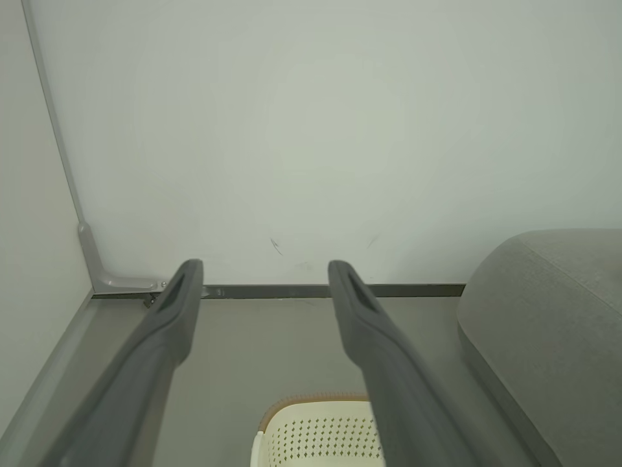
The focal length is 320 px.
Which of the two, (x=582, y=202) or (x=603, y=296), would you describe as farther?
(x=582, y=202)

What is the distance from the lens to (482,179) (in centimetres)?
86.4

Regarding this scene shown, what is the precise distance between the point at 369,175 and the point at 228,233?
1.296 feet

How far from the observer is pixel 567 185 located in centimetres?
90.0

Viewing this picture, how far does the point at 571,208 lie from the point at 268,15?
933 millimetres

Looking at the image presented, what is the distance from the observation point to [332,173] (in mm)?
804

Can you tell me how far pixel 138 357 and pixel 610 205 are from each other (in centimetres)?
124.6

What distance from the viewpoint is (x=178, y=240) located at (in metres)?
0.822

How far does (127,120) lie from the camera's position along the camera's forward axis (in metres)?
0.681

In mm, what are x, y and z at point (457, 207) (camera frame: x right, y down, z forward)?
(389, -67, 892)

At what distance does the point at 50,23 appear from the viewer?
0.583 meters

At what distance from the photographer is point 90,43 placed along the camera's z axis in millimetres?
611

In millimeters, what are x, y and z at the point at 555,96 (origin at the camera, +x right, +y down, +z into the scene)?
(562, -316, 783)

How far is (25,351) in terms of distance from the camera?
502 millimetres

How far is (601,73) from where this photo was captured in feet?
2.522

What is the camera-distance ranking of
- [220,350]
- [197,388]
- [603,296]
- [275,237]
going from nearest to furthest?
[603,296]
[197,388]
[220,350]
[275,237]

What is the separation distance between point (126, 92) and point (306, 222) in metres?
0.526

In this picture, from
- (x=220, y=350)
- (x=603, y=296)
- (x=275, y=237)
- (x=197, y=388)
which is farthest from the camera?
(x=275, y=237)

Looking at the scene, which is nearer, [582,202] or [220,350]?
[220,350]

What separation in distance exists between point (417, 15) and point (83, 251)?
3.069 feet

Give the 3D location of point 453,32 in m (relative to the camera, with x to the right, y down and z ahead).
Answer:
(0.295, -0.417, 0.695)

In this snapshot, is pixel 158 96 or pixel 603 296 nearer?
pixel 603 296

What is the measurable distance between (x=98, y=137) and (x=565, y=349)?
0.985 meters
